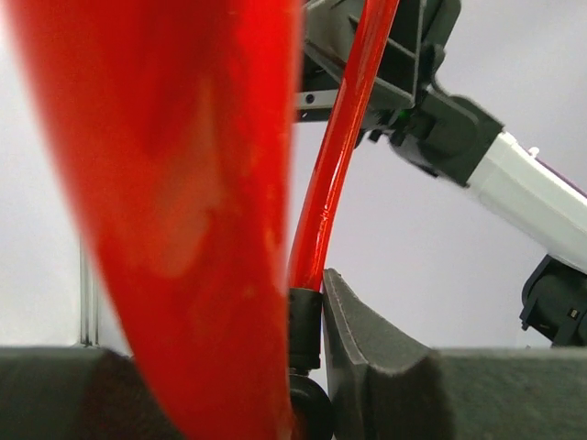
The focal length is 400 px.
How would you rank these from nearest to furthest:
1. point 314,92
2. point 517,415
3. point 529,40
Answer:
point 517,415, point 314,92, point 529,40

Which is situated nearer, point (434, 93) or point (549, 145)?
point (434, 93)

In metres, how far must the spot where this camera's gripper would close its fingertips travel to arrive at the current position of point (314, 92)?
0.131

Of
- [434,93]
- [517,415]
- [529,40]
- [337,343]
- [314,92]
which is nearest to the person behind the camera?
[517,415]

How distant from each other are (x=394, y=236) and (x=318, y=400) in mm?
666

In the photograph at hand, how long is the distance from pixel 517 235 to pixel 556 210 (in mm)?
387

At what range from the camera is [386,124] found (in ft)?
1.026

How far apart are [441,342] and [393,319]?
10.3 cm

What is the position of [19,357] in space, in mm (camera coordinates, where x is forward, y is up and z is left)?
(34, -12, 24)

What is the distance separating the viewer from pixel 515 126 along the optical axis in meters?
0.627

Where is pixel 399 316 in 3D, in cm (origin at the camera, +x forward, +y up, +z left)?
(76.4, -18.9, -20.7)

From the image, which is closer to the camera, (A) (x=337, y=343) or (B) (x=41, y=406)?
(B) (x=41, y=406)

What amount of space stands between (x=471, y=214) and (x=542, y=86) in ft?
0.749

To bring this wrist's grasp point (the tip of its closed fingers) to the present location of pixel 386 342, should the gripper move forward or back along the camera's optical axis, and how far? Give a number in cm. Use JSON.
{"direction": "back", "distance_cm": 7.1}

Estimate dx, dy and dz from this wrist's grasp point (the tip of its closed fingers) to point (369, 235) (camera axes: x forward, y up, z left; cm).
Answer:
(59.4, -0.8, -14.3)

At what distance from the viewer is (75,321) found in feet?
2.883

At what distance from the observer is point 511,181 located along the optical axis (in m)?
0.325

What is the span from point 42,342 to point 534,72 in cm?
101.7

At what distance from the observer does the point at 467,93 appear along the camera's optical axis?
2.062 feet

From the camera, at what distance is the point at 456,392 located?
0.105 feet

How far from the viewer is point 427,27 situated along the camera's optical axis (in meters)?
0.293

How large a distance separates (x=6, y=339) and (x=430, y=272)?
2.558 ft

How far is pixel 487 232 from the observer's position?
2.282ft

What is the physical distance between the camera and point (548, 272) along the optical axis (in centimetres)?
41.9

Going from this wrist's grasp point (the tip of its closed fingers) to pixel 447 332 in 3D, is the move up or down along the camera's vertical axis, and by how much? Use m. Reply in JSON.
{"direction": "down", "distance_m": 0.196}

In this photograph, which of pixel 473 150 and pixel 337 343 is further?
pixel 473 150

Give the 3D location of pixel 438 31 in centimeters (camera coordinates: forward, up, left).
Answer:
(29.9, 14.4, -11.1)
